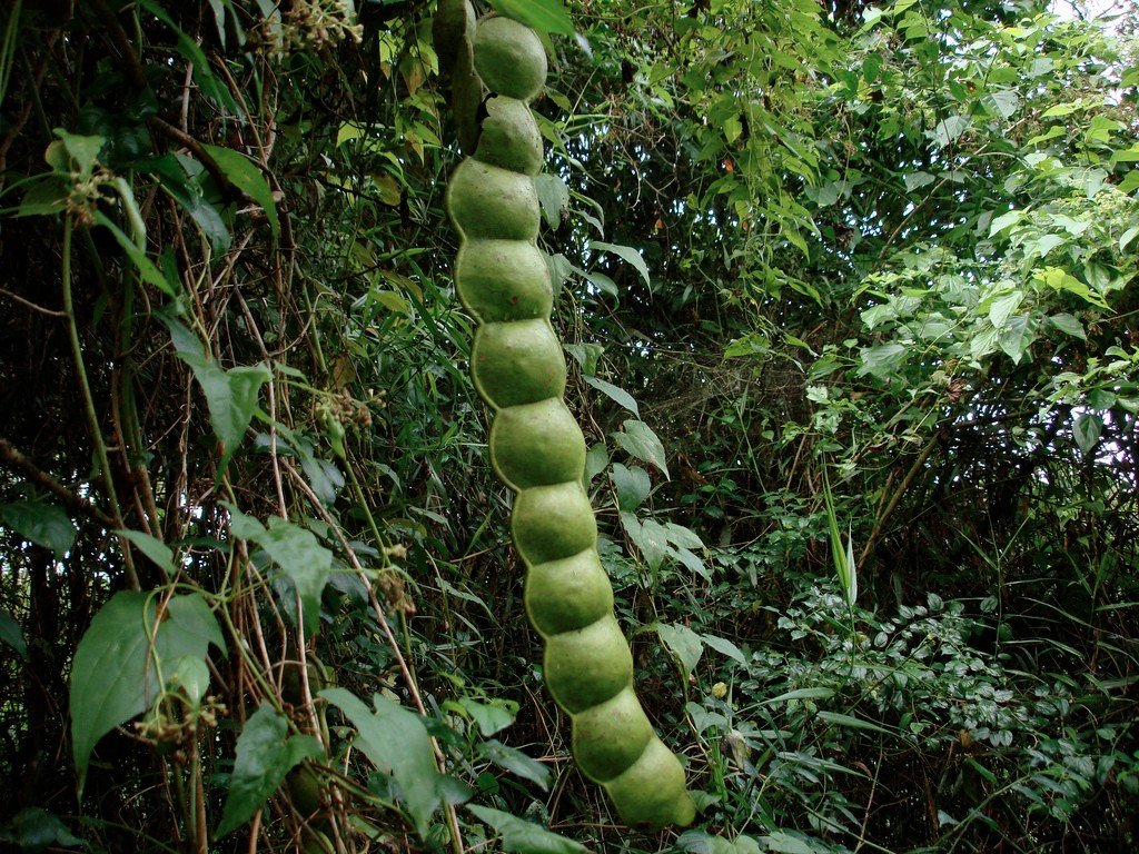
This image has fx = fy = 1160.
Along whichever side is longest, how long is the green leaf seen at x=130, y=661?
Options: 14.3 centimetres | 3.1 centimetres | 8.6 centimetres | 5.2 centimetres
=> 14.3 centimetres
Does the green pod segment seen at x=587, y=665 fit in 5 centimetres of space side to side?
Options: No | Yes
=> No
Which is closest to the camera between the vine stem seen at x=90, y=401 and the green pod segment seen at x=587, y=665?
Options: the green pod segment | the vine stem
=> the vine stem
